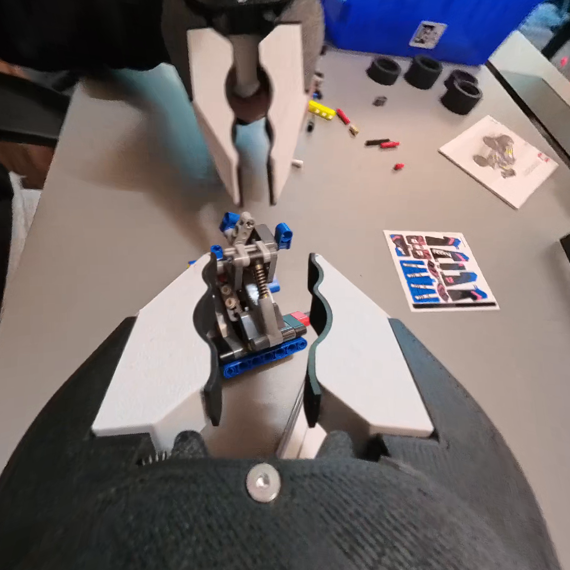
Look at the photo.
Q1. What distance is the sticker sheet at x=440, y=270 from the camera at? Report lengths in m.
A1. 0.263 m

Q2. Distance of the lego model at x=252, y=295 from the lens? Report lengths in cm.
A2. 15.4 cm

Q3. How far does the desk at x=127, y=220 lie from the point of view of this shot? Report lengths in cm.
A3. 20.7 cm

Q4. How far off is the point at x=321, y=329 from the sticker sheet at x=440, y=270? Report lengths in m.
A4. 0.200 m

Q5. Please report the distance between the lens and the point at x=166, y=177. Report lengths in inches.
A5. 9.2 in

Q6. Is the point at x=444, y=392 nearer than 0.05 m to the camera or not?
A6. nope

